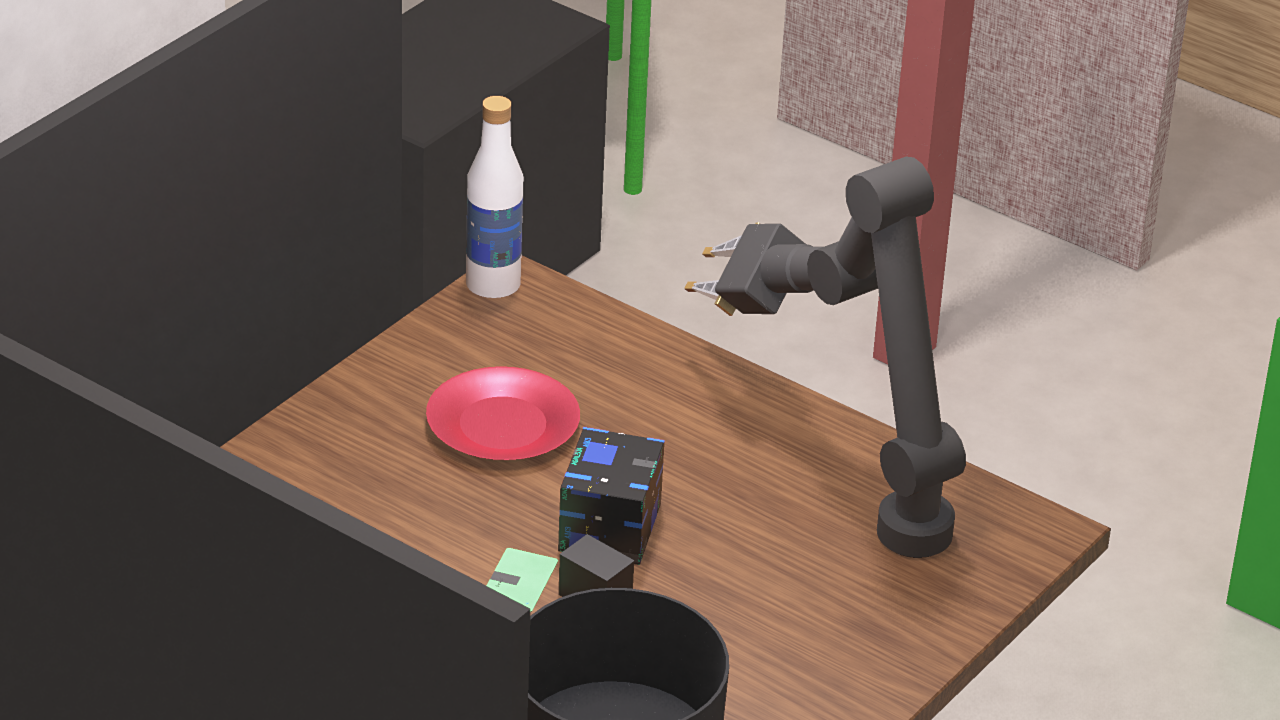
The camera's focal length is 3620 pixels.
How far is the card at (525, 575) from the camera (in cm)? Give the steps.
Physical size ~ 5.2 cm
Endpoints: (499, 562), (544, 585)
Size in the image = sqrt((544 - 499)**2 + (585 - 562)**2) = 51 px
Distance = focal length * physical size / size in the image = 3620 * 5.2 / 51 = 369.1 cm
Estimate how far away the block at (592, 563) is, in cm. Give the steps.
Physical size ~ 7.0 cm
Endpoints: (559, 567), (630, 559)
Size in the image = sqrt((630 - 559)**2 + (567 - 559)**2) = 71 px
Distance = focal length * physical size / size in the image = 3620 * 7.0 / 71 = 356.9 cm
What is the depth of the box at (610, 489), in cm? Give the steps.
Physical size ~ 11.6 cm
Endpoints: (602, 542), (620, 433)
Size in the image = sqrt((620 - 602)**2 + (542 - 433)**2) = 110 px
Distance = focal length * physical size / size in the image = 3620 * 11.6 / 110 = 381.7 cm
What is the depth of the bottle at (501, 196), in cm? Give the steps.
Physical size ~ 5.9 cm
Endpoints: (467, 196), (522, 197)
Size in the image = sqrt((522 - 467)**2 + (197 - 196)**2) = 55 px
Distance = focal length * physical size / size in the image = 3620 * 5.9 / 55 = 388.3 cm
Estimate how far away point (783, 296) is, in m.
3.728
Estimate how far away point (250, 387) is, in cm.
400.4
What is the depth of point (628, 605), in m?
3.388
